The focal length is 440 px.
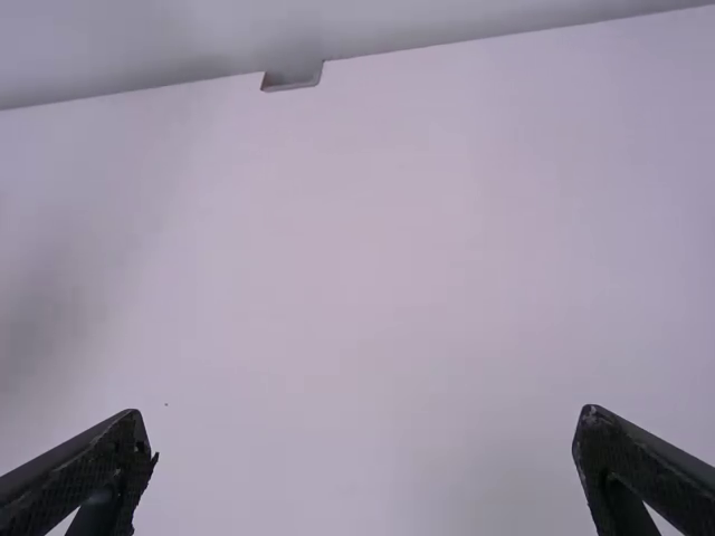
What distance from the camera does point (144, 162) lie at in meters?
0.449

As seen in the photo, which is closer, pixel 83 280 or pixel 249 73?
pixel 83 280

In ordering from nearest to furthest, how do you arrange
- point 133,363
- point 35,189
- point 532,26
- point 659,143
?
point 659,143
point 133,363
point 532,26
point 35,189

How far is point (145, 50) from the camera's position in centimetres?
47.9

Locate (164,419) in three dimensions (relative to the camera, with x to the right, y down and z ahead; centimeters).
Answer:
(-14.5, 10.9, 32.5)

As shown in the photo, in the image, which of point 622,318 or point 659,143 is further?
point 659,143

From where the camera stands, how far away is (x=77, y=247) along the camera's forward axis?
1.401ft

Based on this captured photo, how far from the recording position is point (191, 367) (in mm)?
336

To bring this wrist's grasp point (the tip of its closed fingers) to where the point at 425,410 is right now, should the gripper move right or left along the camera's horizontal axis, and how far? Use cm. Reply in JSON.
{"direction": "right", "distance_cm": 4.1}

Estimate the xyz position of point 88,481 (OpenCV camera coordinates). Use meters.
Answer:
(-0.047, 0.036, 0.076)

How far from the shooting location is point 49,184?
0.480m

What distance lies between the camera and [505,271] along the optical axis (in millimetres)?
297

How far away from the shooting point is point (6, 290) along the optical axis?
43.1 cm

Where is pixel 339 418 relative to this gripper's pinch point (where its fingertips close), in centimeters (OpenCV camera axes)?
(-1.4, 6.1, 19.4)

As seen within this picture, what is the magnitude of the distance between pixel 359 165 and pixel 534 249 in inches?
6.19

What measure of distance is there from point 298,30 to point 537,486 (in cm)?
43.5

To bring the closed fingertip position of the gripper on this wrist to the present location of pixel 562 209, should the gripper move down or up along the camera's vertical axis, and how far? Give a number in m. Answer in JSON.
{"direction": "up", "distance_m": 0.079}

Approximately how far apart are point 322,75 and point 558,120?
8.81 inches

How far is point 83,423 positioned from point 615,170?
0.444m

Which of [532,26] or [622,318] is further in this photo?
[532,26]

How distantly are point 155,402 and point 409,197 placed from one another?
0.824ft

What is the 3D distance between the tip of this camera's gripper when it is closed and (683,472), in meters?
0.057

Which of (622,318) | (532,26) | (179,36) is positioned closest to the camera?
(622,318)

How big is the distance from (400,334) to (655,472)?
232 mm

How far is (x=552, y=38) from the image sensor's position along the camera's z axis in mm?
367

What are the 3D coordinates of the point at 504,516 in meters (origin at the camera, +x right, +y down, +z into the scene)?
(0.081, 0.135, 0.242)

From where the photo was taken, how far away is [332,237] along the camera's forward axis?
0.347 m
